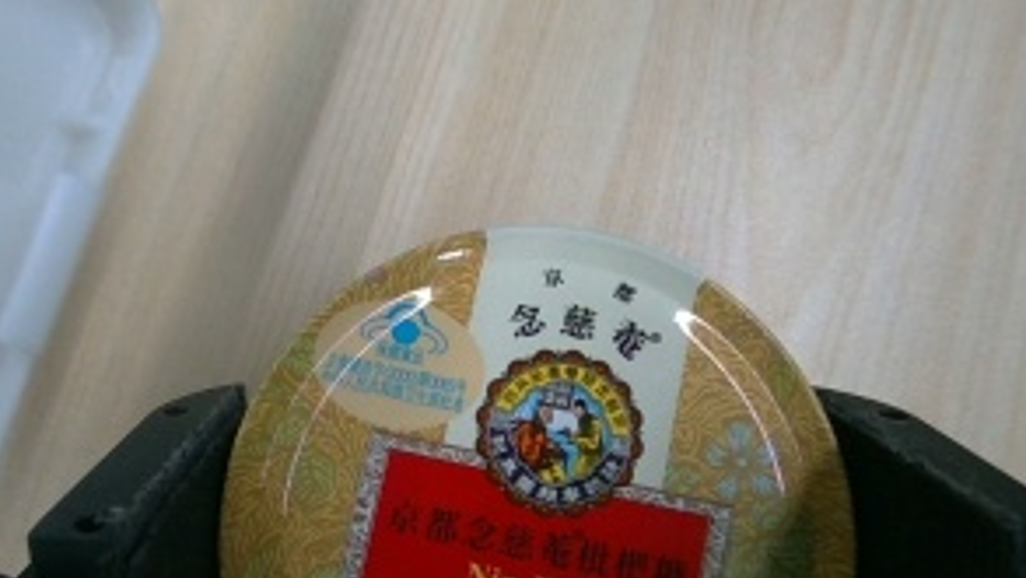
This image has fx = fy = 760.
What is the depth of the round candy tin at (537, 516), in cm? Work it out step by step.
True span ≈ 6.3 cm
Edges: (225, 516), (849, 516)
Span in the image = 849 - 225 = 624 px
Distance from the camera = focal length · true span / span in the image = 760 · 6.3 / 624 = 7.7 cm
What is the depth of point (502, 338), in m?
0.08
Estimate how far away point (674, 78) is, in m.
0.15
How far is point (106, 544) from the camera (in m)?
0.06
